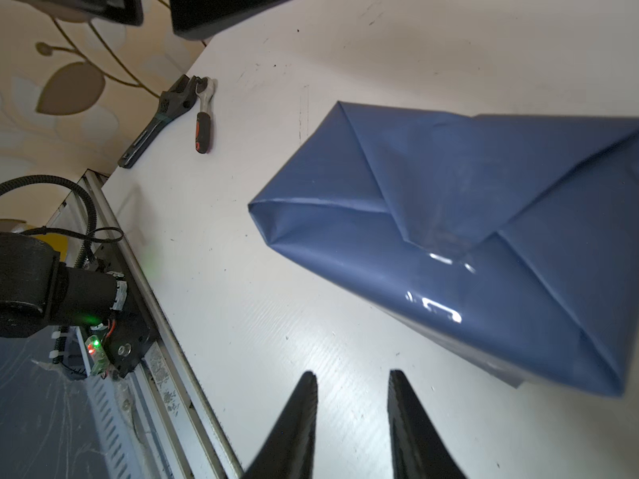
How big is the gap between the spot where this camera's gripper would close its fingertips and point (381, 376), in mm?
134

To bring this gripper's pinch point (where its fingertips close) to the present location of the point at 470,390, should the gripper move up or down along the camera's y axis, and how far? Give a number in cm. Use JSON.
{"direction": "down", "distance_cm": 5.1}

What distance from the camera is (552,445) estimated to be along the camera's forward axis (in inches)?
6.07

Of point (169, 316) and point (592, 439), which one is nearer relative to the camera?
point (592, 439)

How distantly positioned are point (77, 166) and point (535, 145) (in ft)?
2.403

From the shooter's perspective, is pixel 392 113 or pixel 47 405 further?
pixel 47 405

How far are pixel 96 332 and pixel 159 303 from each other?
0.296 feet

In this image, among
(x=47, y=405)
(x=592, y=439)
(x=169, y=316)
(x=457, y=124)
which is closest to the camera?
(x=457, y=124)

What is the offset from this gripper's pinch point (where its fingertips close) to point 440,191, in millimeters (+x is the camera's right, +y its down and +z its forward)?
(35, -66, 2)

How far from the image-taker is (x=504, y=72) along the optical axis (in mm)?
233

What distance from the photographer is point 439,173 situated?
9.9 cm

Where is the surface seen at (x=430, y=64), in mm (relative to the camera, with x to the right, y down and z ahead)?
(120, -175, 274)

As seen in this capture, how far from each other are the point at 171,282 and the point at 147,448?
162mm

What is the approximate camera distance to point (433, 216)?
94mm

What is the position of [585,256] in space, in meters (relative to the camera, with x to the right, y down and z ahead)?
(0.079, 0.005, 0.071)

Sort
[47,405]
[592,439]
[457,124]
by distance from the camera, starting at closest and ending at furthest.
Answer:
[457,124]
[592,439]
[47,405]

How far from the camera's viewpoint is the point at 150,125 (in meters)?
0.510

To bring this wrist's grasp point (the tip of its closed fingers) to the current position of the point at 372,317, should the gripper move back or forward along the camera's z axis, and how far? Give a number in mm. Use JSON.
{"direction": "forward", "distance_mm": 133}

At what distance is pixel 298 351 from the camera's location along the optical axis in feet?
0.833

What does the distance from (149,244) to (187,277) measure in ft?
0.337

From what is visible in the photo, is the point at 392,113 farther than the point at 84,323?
No

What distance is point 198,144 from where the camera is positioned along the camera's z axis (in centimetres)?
40.5

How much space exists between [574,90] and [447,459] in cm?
28.6

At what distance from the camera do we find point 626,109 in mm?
180

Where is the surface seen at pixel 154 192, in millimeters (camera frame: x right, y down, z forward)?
(-253, -68, 447)

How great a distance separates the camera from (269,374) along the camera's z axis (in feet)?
0.861

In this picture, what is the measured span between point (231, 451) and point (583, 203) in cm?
31.1
